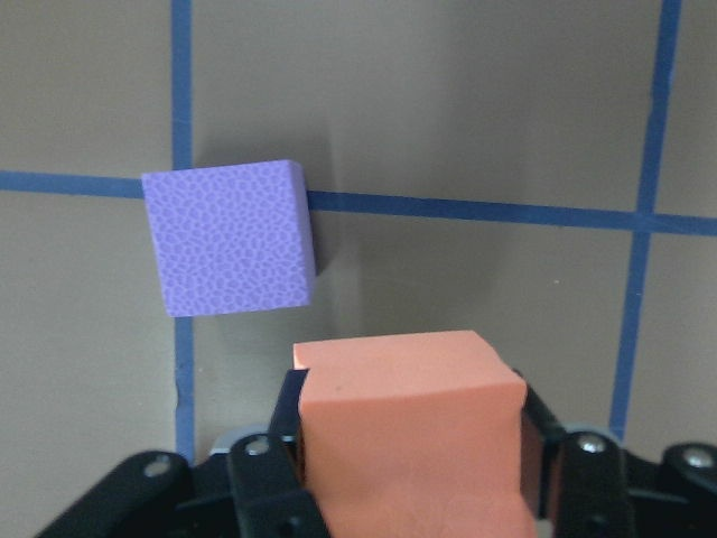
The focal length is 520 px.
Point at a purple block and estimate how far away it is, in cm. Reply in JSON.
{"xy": [230, 226], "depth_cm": 21.0}
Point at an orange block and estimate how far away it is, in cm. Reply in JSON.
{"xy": [411, 415], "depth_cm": 13.3}
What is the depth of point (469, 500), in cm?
13.7
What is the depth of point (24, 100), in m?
0.26
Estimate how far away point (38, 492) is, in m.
0.30
